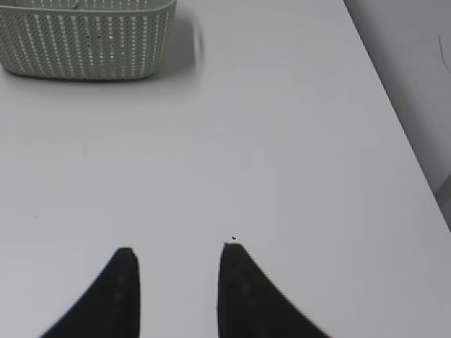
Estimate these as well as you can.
**Question:** From the tips of the fingers, how far forward along the approach axis is the basket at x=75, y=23, in mm? Digits only.
**Answer:** 351

**Question:** Which way in the onboard image, up or down, gets the tool pointing at the basket?
**Answer:** up

**Question:** Is the basket left or right of the gripper, and by how much, in mm? Digits only. Count left as positive.
**Answer:** 90

